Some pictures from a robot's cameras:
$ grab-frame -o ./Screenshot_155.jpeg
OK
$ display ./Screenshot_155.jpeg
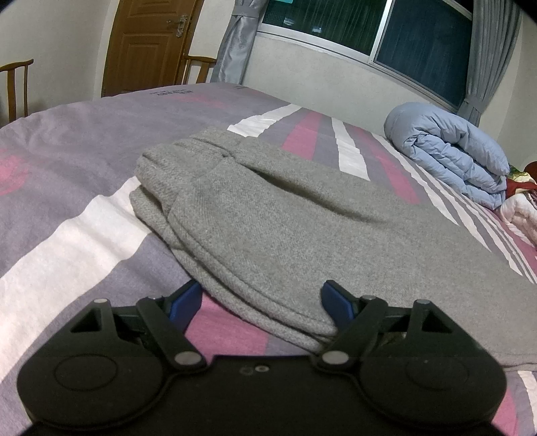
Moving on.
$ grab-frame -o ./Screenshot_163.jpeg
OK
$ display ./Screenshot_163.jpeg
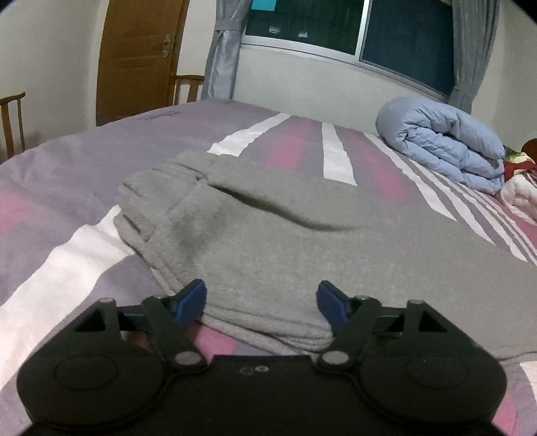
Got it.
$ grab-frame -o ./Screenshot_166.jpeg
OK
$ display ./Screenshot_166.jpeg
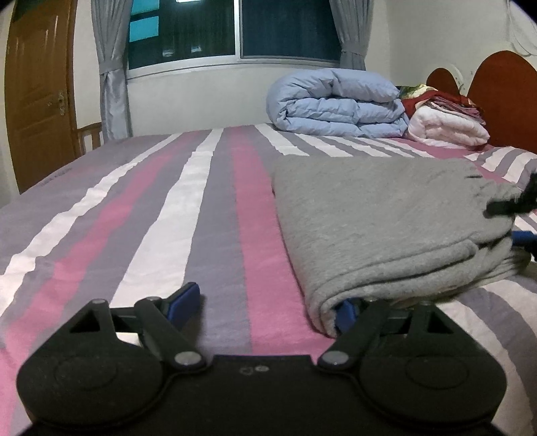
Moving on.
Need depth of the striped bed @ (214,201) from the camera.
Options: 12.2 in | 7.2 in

12.2 in

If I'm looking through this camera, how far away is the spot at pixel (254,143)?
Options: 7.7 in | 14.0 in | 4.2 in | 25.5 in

25.5 in

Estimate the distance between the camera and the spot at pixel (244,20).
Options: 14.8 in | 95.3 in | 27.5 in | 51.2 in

51.2 in

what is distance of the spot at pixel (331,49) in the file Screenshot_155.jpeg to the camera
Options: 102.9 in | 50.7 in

50.7 in

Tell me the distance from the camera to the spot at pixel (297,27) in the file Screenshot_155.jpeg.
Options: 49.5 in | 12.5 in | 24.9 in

49.5 in

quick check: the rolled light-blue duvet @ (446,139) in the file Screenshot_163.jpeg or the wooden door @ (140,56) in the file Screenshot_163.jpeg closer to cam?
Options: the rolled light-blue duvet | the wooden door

the rolled light-blue duvet

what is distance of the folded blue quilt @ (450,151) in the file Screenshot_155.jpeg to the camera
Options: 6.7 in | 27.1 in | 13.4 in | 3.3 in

27.1 in

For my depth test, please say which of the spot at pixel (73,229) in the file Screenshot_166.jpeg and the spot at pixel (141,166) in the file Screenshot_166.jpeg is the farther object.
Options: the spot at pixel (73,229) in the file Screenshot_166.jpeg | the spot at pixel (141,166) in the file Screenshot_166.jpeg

the spot at pixel (141,166) in the file Screenshot_166.jpeg

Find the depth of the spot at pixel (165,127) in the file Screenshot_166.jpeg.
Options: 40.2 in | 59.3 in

59.3 in

